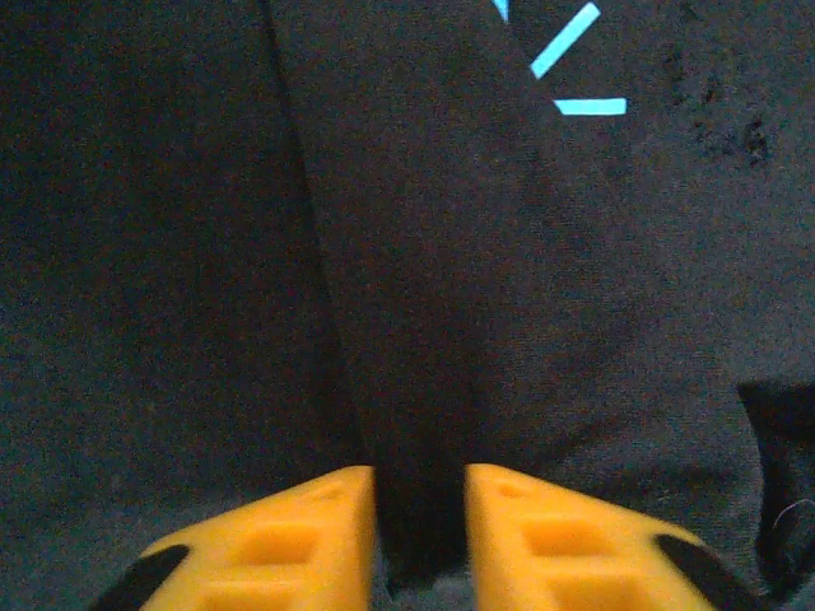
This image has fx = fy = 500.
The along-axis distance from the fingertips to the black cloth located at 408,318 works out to 0.03 m.
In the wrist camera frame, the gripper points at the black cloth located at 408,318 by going up.
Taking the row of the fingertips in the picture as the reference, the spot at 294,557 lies below it.
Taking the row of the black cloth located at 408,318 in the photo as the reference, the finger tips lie below it.
